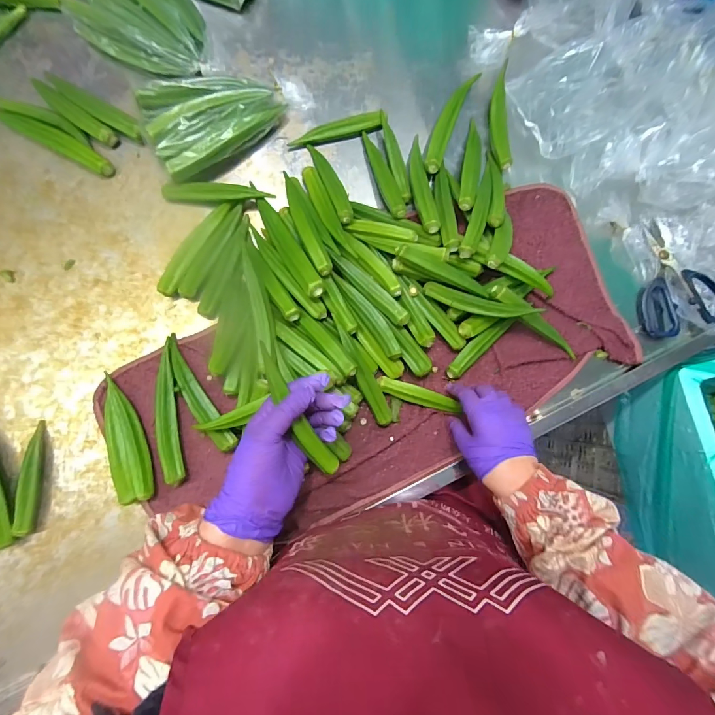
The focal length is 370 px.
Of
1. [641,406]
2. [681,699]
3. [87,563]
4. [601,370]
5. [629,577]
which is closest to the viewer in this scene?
[681,699]

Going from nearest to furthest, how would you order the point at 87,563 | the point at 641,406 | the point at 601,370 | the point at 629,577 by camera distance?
1. the point at 629,577
2. the point at 87,563
3. the point at 601,370
4. the point at 641,406

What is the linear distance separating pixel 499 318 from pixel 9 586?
0.629m

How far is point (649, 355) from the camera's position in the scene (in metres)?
0.481

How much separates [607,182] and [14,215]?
0.745 meters

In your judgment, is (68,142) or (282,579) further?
(68,142)

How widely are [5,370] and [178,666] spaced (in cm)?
43.2

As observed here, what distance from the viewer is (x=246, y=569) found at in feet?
0.934

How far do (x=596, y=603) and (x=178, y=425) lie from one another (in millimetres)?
437

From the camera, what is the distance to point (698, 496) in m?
0.510

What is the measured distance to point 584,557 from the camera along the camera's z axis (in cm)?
31.1

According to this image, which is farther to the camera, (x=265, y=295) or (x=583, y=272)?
(x=583, y=272)

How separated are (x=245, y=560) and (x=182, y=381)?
0.737ft

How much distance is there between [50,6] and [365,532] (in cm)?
73.0

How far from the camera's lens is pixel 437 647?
0.181m

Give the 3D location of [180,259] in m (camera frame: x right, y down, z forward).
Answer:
(-0.213, -0.118, 0.450)

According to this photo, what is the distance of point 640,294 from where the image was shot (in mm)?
509

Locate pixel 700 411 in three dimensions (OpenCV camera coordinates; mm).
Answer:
(458, 72, 498)

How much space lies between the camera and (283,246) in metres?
0.446

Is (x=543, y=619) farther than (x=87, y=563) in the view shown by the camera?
No

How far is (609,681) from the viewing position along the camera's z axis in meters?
0.175

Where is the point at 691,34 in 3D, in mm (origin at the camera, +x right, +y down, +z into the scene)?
(402, -388, 449)

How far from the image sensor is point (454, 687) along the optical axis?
0.540 feet
